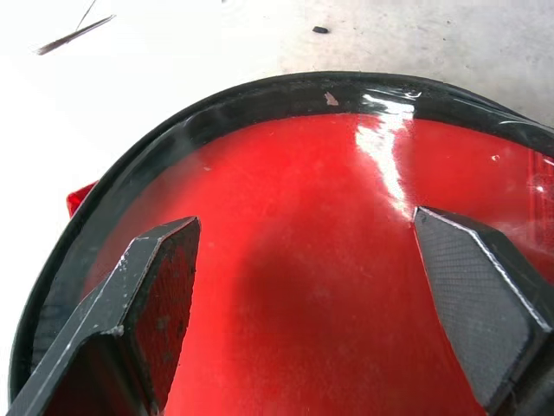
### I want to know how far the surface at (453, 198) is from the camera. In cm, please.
11

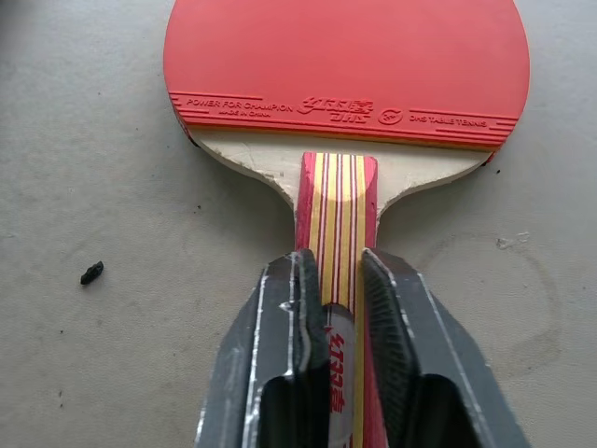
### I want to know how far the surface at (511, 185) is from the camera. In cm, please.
13

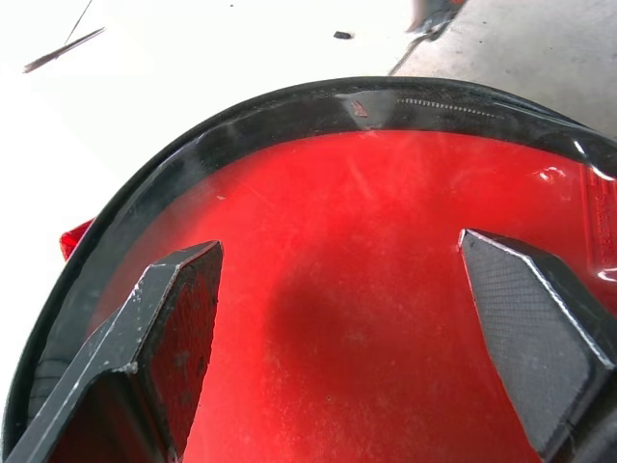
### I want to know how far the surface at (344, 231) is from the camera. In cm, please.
12

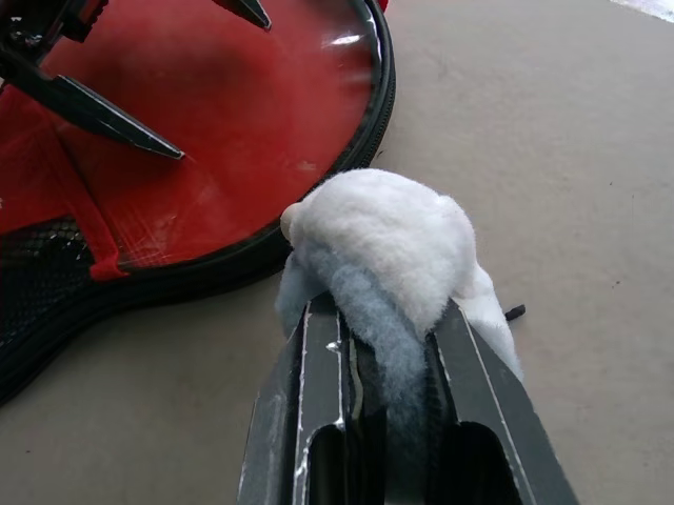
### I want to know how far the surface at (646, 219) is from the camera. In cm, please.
16

